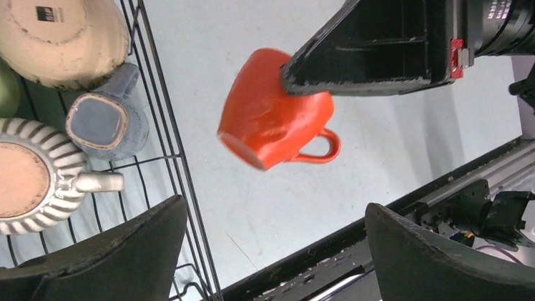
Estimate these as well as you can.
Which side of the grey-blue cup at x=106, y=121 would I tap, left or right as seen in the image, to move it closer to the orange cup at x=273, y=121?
left

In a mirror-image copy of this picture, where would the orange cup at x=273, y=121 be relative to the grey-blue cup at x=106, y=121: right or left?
left

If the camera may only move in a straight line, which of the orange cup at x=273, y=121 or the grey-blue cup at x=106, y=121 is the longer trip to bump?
the grey-blue cup

